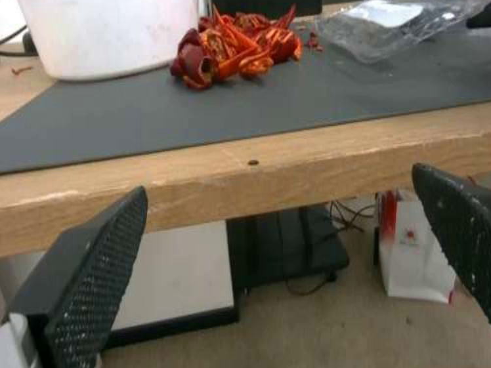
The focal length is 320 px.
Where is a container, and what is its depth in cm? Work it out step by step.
Pixel: (110, 16)
Endpoints: (26, 20), (198, 12)
Apparent span = √((198 − 26)² + (20 − 12)²) = 172 px
Real span ≈ 18.5 cm
Depth = focal length × real span / apparent span = 320 × 18.5 / 172 = 34.4 cm
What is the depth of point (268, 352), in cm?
98.4
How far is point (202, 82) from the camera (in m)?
0.278
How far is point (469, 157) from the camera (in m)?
0.181
